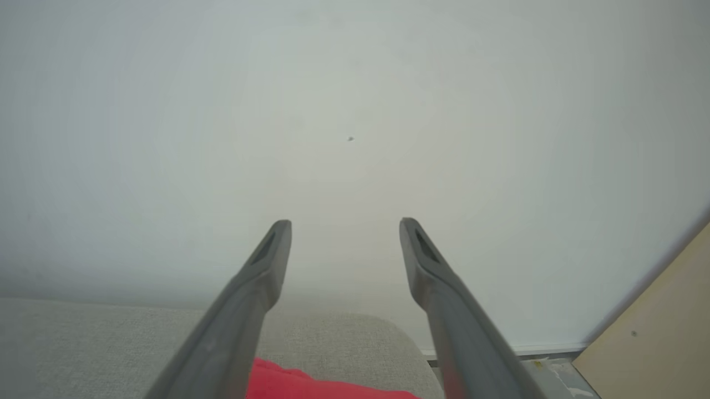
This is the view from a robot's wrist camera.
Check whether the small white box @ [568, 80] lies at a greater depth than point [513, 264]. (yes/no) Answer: I'd need a view that shows the small white box, and this one doesn't.
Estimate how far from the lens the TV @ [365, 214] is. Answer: I can't find the TV in this picture.
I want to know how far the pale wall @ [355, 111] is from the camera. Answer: About 338 millimeters from the camera.
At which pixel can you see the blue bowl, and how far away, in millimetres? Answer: I don't see a blue bowl.
